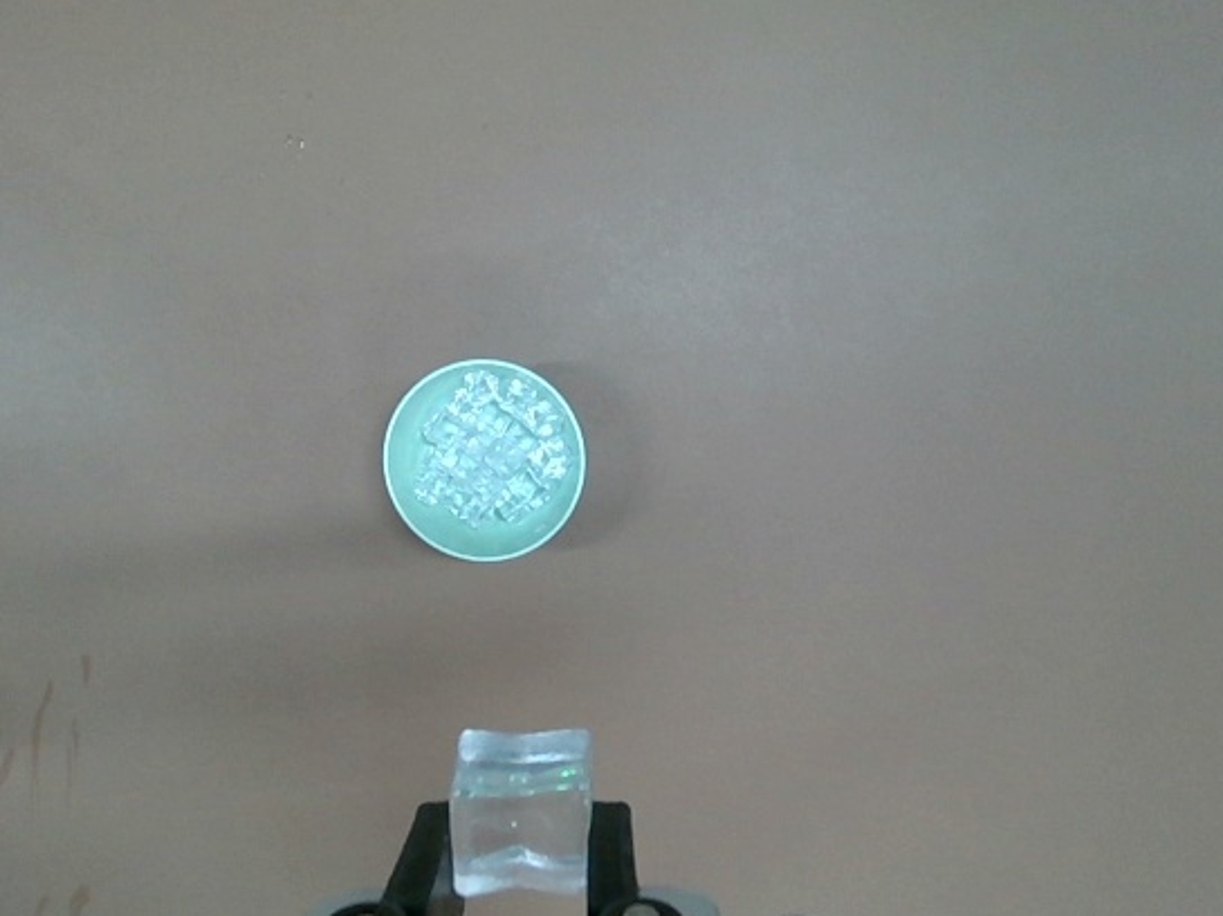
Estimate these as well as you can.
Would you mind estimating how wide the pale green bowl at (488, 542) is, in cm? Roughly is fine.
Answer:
About 13 cm
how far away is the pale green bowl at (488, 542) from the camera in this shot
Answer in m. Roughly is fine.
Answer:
About 0.60 m
